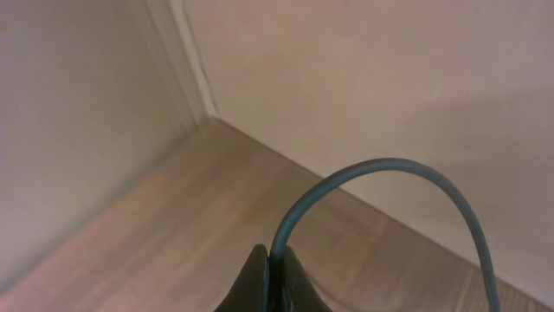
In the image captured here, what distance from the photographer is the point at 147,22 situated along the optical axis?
16.17 inches

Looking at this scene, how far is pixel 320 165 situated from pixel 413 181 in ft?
0.493

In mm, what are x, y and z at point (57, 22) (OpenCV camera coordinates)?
(-258, -157, 330)

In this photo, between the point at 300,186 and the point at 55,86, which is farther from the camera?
the point at 300,186

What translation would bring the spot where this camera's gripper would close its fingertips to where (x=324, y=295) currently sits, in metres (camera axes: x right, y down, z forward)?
(0.067, 0.153, 0.279)

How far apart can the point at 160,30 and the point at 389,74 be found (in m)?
0.347

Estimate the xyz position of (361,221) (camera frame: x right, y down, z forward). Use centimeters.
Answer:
(13.5, 10.2, 43.5)

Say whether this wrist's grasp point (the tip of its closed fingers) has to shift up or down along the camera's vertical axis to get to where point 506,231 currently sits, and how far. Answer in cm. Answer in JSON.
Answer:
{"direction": "down", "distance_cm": 5.0}

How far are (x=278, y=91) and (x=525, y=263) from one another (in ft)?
1.208

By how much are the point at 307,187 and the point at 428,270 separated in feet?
0.688

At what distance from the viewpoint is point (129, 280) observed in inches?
15.96

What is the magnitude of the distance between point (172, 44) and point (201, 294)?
1.263ft

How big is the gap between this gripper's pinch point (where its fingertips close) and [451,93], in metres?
0.240

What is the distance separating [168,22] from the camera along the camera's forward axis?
43.1cm

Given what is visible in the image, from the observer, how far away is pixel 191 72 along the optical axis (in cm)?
50.7

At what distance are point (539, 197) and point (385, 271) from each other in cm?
19.9

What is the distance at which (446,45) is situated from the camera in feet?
0.745

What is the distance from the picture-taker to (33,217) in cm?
41.1

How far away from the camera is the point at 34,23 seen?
31.4 centimetres

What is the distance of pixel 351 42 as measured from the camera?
28.1cm

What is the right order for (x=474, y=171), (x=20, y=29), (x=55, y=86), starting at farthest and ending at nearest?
(x=55, y=86) > (x=20, y=29) > (x=474, y=171)

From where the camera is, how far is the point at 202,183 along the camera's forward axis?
0.501 meters

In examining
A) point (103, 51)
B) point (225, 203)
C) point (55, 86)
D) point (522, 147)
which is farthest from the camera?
point (225, 203)

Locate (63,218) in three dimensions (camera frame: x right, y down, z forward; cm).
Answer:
(-34.2, 10.3, 45.1)

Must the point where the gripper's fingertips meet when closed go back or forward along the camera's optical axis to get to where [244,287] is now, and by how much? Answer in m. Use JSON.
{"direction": "back", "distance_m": 0.031}

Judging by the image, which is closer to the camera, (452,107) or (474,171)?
(452,107)
